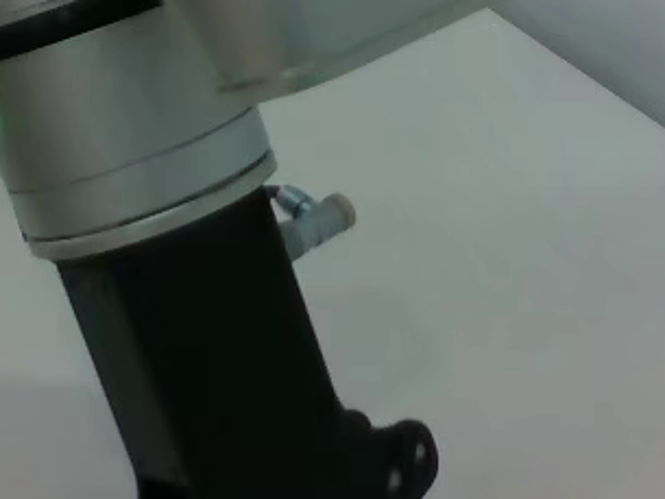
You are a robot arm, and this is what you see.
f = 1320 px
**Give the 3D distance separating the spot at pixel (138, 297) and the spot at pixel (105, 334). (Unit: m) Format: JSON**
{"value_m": 0.012}

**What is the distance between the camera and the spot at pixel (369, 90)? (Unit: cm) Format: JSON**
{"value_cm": 66.8}

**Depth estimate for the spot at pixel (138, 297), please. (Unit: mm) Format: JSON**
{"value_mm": 259}

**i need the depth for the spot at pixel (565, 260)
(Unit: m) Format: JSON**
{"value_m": 0.551}

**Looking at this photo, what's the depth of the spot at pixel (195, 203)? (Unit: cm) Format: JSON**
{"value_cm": 26.0}

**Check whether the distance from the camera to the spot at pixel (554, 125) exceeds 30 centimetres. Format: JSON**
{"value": true}

